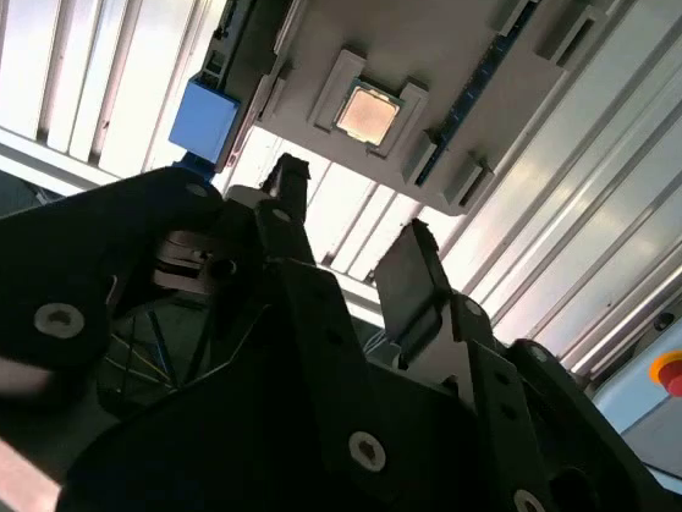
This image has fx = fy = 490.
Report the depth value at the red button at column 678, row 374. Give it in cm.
39.3

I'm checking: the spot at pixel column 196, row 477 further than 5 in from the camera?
No

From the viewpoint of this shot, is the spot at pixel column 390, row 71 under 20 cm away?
No

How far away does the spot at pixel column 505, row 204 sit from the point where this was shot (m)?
0.379

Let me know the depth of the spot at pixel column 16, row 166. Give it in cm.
36.0

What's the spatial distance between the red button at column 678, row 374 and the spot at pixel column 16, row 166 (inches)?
21.4

